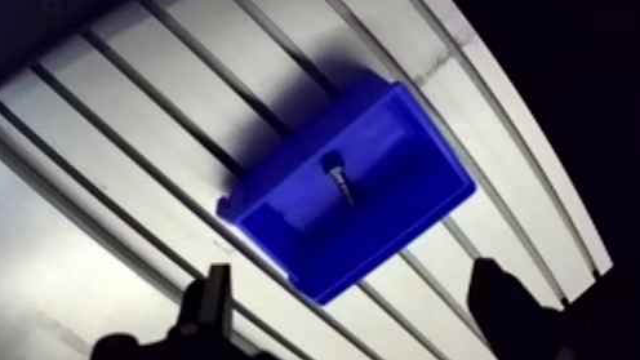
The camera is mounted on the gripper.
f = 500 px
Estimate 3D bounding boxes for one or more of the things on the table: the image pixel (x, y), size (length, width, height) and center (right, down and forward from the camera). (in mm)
- blue plastic bin: [404, 178], [169, 108, 74], [19, 4, 378] mm

